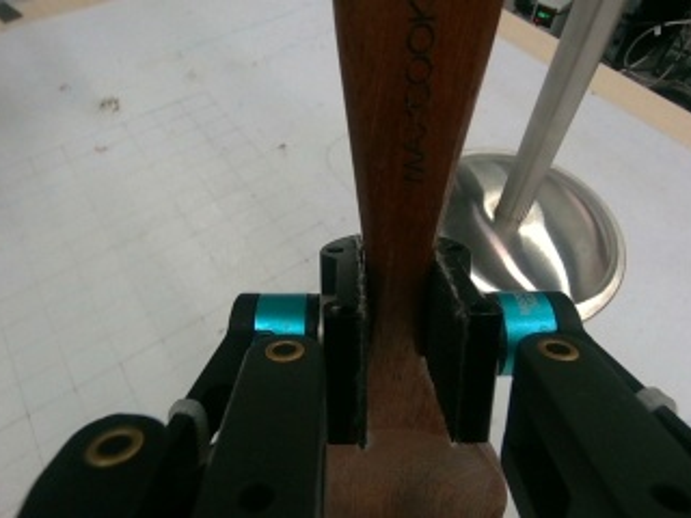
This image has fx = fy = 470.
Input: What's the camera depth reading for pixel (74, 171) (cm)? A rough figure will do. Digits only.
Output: 34
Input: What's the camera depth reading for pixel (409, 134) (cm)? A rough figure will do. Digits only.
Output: 7
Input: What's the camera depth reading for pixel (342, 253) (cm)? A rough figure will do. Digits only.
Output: 10
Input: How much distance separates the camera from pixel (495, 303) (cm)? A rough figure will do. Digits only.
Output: 8
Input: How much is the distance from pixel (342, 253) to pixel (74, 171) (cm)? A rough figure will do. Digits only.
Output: 32
